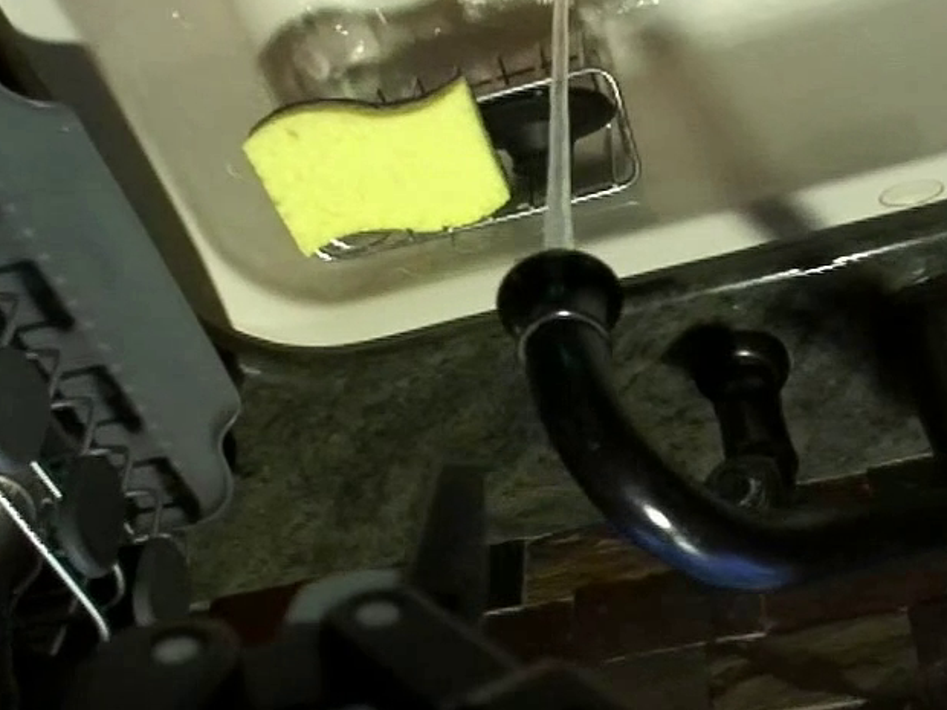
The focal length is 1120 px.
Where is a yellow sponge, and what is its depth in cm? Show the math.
Location: (362, 167)
Opposite edges: (265, 186), (490, 145)
Span in the image = √((490 - 265)² + (186 - 145)²) = 229 px
Real span ≈ 11.6 cm
Distance = focal length · real span / span in the image = 1120 · 11.6 / 229 = 56.7 cm
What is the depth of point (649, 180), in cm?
59.2
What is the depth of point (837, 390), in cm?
57.9
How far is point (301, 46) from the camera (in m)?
0.673
